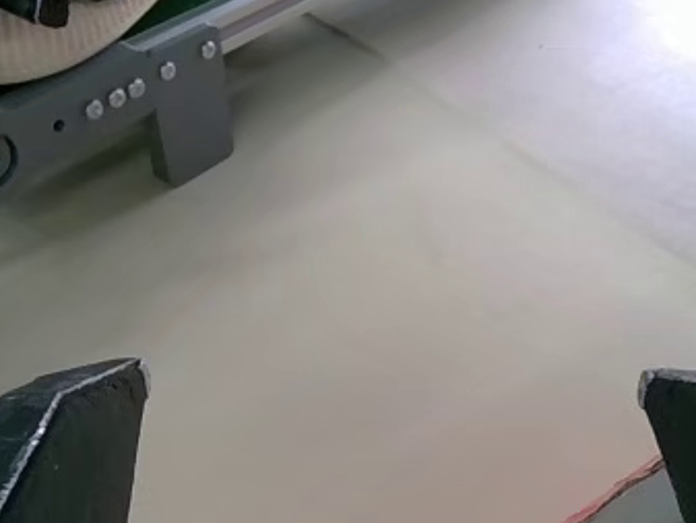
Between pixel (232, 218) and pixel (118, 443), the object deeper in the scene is pixel (232, 218).
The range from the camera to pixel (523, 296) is 30.4 centimeters.
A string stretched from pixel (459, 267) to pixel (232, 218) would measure 9.7 centimeters.
